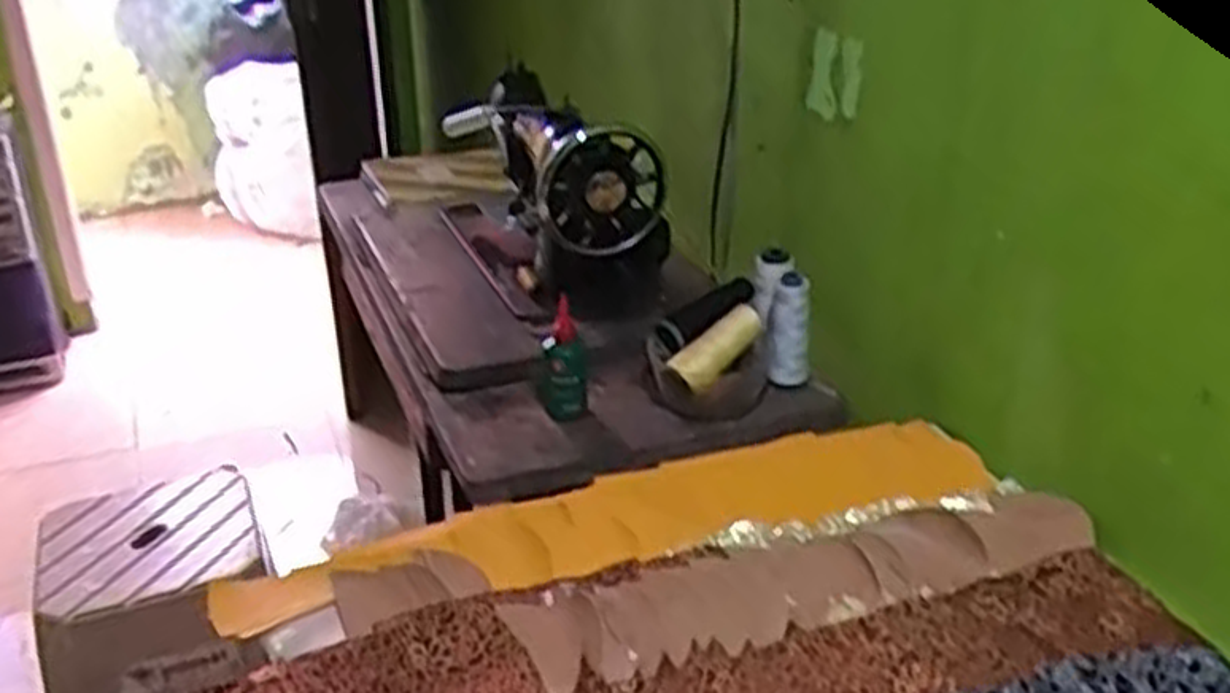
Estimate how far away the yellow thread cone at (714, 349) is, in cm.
111.3
